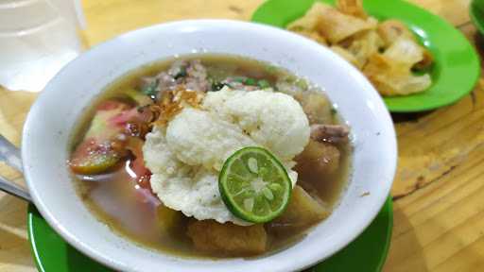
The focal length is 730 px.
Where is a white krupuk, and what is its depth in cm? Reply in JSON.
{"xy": [216, 142], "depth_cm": 33.9}
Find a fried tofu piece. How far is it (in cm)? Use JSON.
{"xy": [228, 238], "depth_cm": 32.7}
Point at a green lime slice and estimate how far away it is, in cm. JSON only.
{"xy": [254, 185], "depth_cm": 32.1}
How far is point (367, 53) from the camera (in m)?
0.493
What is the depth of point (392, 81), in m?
0.468
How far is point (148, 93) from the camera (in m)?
0.426
